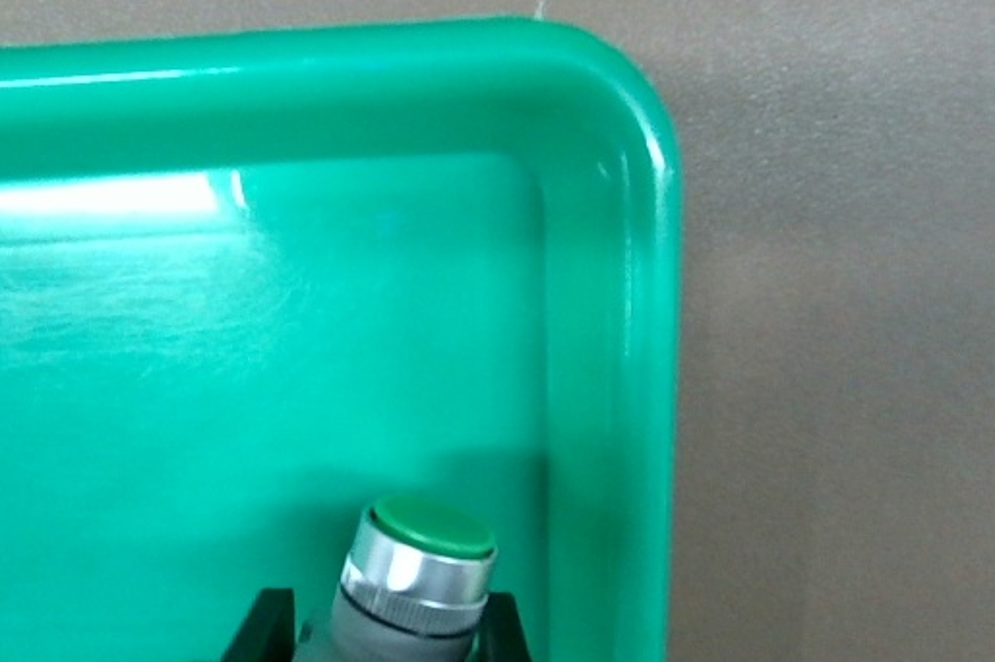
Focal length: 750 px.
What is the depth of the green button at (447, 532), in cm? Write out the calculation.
Physical size ≈ 2.5 cm
Edges: (373, 508), (495, 548)
Apparent size = sqrt((495 - 373)^2 + (548 - 508)^2) = 128 px
Depth = focal length * physical size / apparent size = 750 * 2.5 / 128 = 14.6 cm
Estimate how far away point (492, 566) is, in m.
0.145
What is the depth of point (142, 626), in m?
0.182
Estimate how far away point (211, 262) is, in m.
0.159
